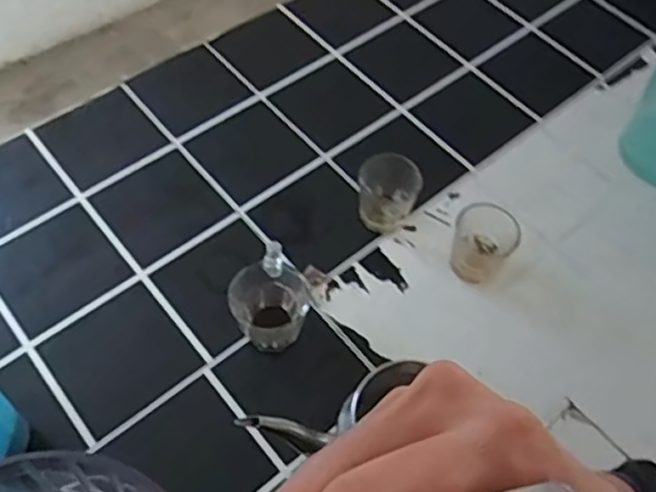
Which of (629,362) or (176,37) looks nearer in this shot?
(629,362)

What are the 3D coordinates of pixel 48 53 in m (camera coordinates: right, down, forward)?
(-0.904, -0.621, 2.156)

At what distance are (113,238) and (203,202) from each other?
3.24 inches

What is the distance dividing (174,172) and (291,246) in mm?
133

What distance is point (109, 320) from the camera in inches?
20.89

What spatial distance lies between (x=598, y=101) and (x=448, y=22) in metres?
0.232

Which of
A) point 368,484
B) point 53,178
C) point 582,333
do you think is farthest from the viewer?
point 53,178

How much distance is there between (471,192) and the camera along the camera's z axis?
2.003ft

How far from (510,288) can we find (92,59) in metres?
2.051

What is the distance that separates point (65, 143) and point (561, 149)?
0.468 meters

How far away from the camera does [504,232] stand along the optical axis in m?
0.552

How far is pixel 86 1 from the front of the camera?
6.942 ft

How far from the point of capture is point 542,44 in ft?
2.432

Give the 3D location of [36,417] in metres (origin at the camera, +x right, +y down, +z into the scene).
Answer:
(-0.210, 0.124, 0.484)

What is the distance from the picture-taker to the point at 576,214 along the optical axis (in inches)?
23.73

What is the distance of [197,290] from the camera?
545 mm

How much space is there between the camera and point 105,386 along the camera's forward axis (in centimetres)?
50.1

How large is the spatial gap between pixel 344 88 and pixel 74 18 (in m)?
1.729

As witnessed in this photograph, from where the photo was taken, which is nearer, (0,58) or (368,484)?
(368,484)

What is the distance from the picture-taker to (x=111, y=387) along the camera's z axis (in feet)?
1.646

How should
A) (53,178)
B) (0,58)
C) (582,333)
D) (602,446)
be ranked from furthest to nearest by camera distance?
(0,58)
(53,178)
(582,333)
(602,446)

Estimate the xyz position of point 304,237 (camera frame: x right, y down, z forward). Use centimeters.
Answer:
(-2.0, -0.7, 57.9)

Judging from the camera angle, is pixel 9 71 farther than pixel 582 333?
Yes
